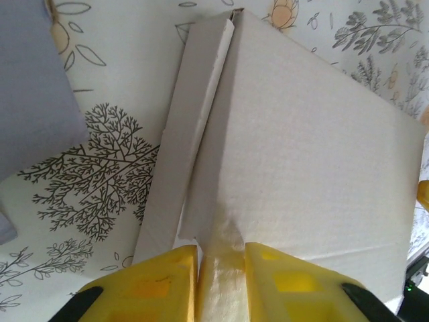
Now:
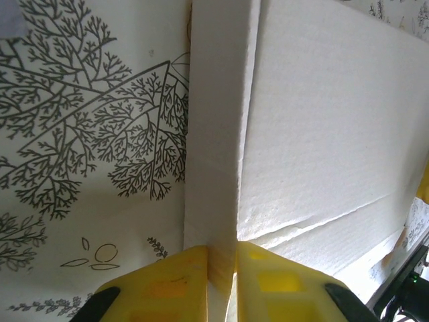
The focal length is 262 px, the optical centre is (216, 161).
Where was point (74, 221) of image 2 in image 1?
[110, 242]
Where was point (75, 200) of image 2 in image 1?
[111, 229]
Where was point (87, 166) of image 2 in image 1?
[120, 208]
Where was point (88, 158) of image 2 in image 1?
[121, 203]
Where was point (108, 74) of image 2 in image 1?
[136, 150]
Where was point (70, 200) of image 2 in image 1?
[108, 229]
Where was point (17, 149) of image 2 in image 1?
[79, 201]
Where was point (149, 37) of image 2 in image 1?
[164, 122]
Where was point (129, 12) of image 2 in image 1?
[151, 109]
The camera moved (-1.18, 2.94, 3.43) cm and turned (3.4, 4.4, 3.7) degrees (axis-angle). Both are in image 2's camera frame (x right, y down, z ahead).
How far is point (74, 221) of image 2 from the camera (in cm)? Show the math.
Match in image 1: (110, 242)
Lens distortion: small
With the camera's turn undone = (110, 242) rotated by (-3.4, -4.4, -3.7) degrees = (90, 270)
Disparity in y = 270 - 221 = 49 px
Pixels from centre = 270 - 161 = 109 px
Depth = (focal length * move down - pixels from centre * move ahead) / disparity = (262 * 2.94 - 109 * 3.43) / 49 = (770.28 - 373.87) / 49 = 396.41 / 49 = 8.1 cm
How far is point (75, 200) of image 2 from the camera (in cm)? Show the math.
Match in image 1: (111, 229)
Lens distortion: small
With the camera's turn undone = (111, 229) rotated by (-3.4, -4.4, -3.7) degrees = (90, 256)
Disparity in y = 256 - 200 = 56 px
Pixels from centre = 256 - 161 = 95 px
Depth = (focal length * move down - pixels from centre * move ahead) / disparity = (262 * 2.94 - 95 * 3.43) / 56 = (770.28 - 325.85) / 56 = 444.43 / 56 = 7.9 cm
